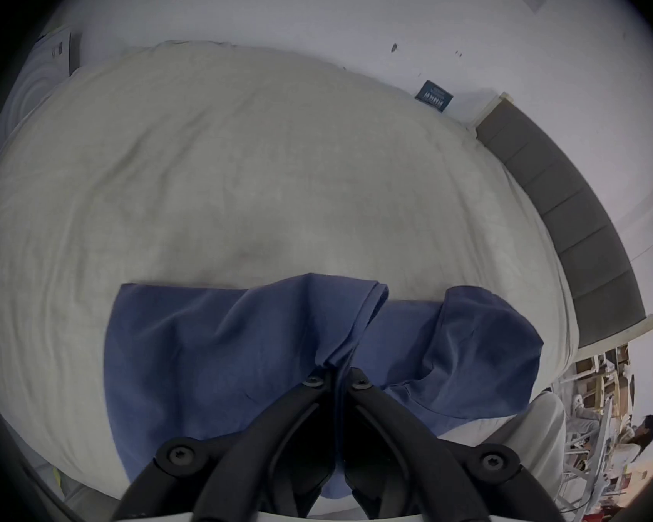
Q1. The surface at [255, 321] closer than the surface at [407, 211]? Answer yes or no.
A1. Yes.

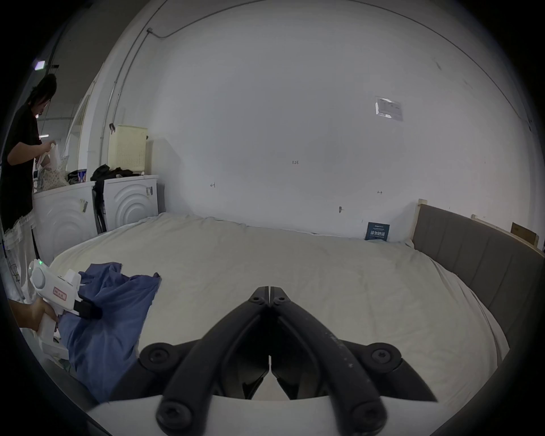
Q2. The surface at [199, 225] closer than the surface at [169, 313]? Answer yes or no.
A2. No.

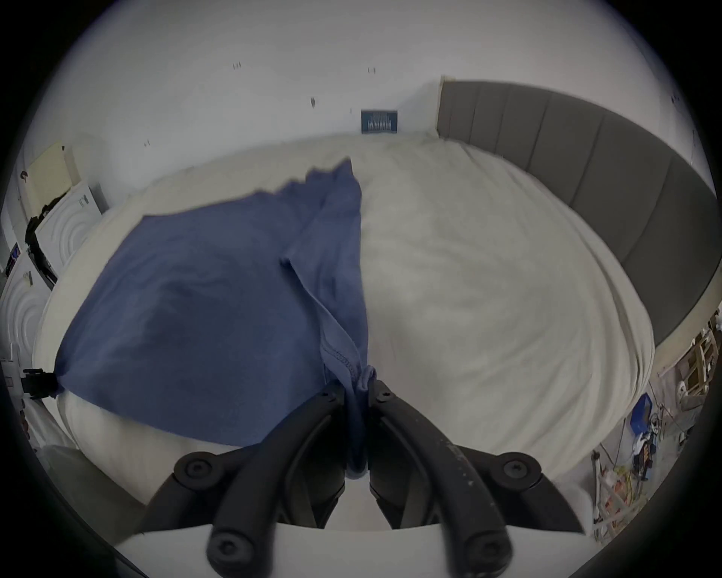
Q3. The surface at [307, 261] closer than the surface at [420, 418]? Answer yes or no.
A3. No.

